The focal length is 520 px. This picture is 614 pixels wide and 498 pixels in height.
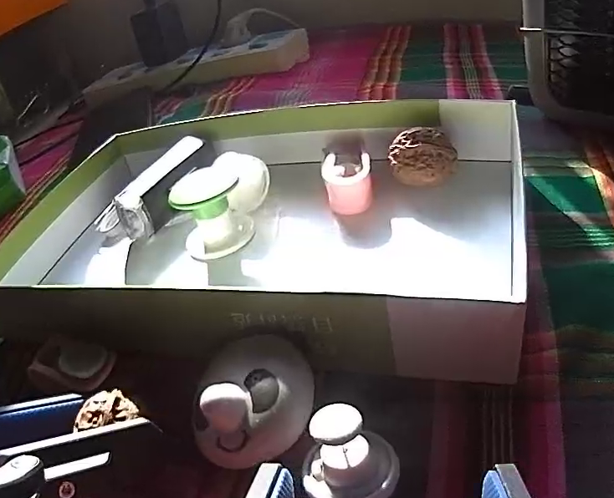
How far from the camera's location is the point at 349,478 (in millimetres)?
118

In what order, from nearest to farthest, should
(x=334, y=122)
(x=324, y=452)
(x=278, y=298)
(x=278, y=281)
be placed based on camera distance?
(x=324, y=452), (x=278, y=298), (x=278, y=281), (x=334, y=122)

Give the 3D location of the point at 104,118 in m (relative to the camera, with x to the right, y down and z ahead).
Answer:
(-0.196, -0.132, 0.462)

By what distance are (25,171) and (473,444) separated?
46.4 centimetres

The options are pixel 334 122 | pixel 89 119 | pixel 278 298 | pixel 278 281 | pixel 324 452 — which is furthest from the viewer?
pixel 89 119

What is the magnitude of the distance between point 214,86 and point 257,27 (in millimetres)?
109

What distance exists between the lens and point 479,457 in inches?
5.12

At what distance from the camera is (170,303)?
0.167 meters

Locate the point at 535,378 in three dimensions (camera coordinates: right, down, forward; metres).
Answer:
(0.072, 0.039, 0.147)

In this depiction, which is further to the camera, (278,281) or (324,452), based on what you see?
(278,281)

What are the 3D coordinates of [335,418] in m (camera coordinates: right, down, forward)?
(0.006, 0.040, 0.118)

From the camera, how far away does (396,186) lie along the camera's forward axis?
25.1cm

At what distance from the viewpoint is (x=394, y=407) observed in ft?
0.497

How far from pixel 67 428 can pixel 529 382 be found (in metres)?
0.149

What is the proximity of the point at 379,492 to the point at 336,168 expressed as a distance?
160mm

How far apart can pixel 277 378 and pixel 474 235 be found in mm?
112

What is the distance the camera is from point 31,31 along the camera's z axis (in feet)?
1.894

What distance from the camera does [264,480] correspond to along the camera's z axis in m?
0.104

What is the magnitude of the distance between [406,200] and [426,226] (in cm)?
2.3

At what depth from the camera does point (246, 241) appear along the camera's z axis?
9.42 inches

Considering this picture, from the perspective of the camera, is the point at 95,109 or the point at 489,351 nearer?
the point at 489,351

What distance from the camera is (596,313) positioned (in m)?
0.161

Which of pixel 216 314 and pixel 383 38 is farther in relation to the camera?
pixel 383 38
